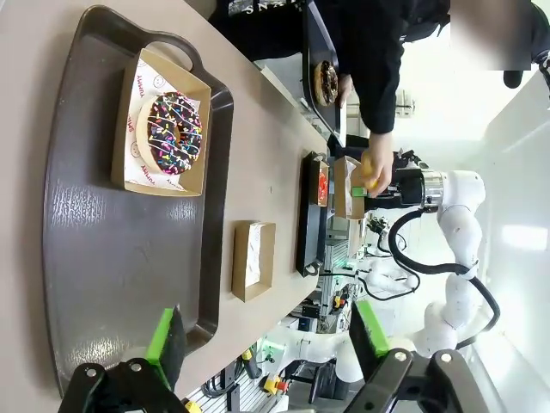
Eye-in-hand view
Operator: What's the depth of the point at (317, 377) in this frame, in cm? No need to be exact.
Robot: 322
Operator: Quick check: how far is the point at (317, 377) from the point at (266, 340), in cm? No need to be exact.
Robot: 263
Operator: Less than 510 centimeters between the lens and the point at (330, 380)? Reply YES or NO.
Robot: YES.
